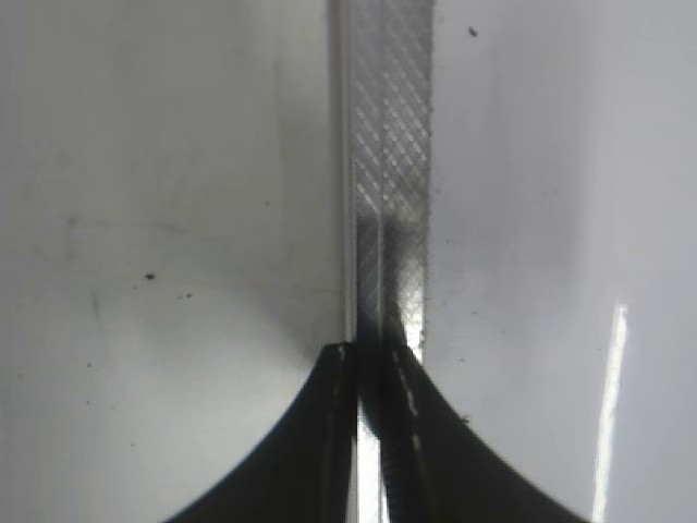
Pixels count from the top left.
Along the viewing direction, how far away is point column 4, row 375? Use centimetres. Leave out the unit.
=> 11.7
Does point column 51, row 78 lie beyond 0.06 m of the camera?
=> Yes.
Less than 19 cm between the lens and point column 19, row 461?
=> Yes.
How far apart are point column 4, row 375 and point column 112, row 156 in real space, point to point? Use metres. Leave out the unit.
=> 0.054
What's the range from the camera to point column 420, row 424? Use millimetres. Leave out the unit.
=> 84
